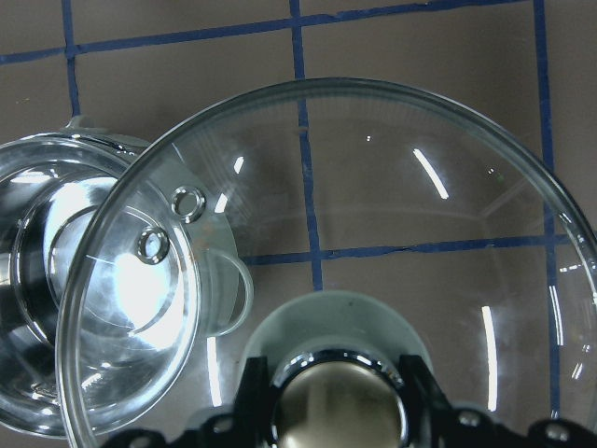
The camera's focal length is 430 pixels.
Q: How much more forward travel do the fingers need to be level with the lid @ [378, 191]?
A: 11.3 in
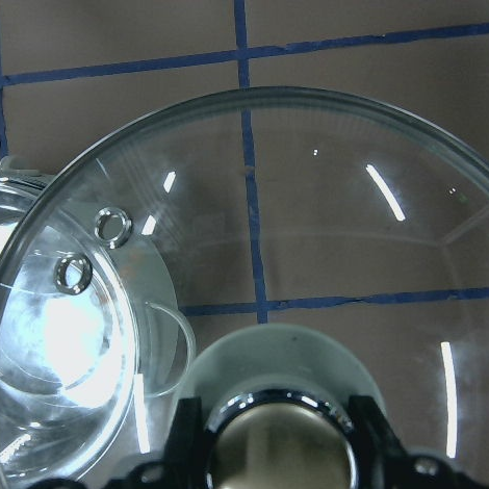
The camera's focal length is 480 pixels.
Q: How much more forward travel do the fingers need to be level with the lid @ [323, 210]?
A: 11.2 in
